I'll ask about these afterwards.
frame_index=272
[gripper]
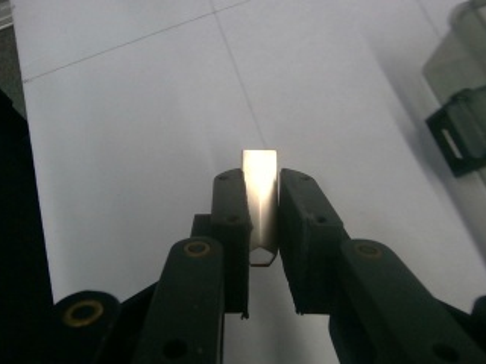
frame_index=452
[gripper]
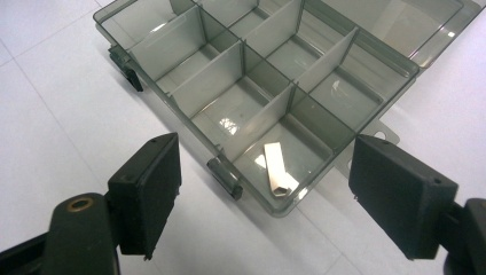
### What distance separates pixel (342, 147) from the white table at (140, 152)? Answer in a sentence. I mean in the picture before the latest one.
In the real scene, pixel (342, 147) and the white table at (140, 152) are separated by 91 millimetres, point to point.

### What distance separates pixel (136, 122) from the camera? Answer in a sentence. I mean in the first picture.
Pixel (136, 122) has a depth from the camera of 156 millimetres.

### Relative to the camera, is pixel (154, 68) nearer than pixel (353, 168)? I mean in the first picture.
nope

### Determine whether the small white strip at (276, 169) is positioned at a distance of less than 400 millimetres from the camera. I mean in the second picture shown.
yep

